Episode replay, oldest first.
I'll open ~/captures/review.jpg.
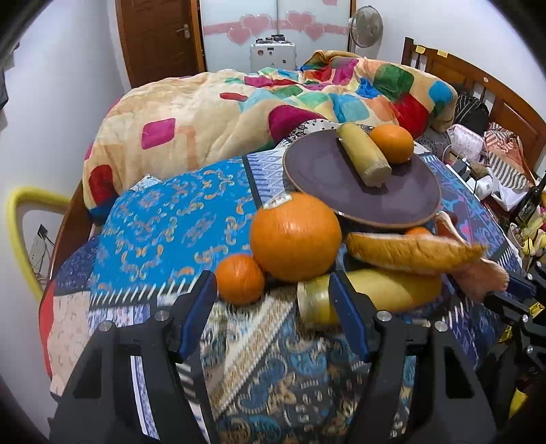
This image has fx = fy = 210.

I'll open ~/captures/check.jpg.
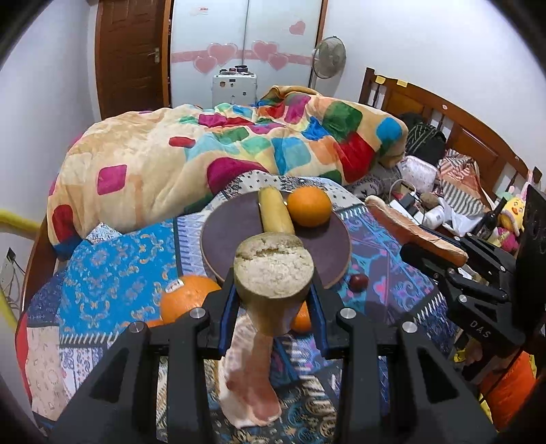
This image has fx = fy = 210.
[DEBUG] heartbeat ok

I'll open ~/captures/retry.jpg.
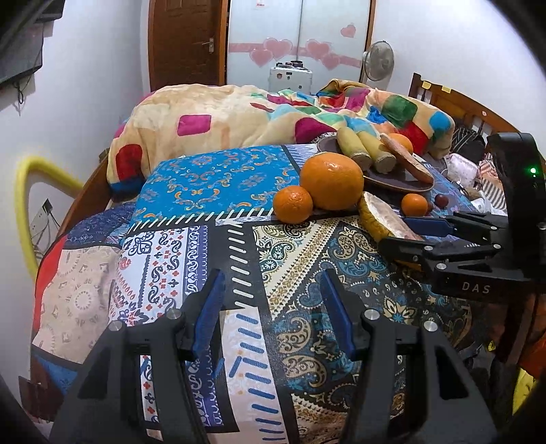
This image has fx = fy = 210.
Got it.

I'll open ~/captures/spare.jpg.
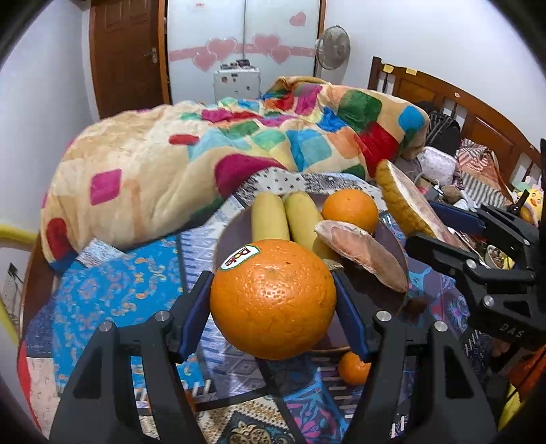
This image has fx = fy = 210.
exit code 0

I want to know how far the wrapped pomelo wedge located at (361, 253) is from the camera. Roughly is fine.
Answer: Approx. 166 mm
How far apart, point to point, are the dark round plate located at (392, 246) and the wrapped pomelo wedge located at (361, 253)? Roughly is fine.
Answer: Approx. 68 mm
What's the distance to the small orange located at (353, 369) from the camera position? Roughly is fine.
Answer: Approx. 113 mm
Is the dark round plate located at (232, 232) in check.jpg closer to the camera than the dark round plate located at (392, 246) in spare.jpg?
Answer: No
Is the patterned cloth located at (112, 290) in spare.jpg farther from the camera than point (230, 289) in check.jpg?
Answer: Yes
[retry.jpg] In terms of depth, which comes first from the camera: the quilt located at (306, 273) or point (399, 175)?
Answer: The quilt located at (306, 273)
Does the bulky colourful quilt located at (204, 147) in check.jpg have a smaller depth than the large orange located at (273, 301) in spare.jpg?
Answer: No
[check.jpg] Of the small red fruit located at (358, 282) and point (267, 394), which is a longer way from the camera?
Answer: The small red fruit located at (358, 282)
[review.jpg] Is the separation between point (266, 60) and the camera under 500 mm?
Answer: No
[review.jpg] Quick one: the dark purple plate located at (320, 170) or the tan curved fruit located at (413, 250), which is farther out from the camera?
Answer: The dark purple plate
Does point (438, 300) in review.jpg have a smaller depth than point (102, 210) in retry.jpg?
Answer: Yes
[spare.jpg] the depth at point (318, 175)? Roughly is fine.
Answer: Approx. 355 mm
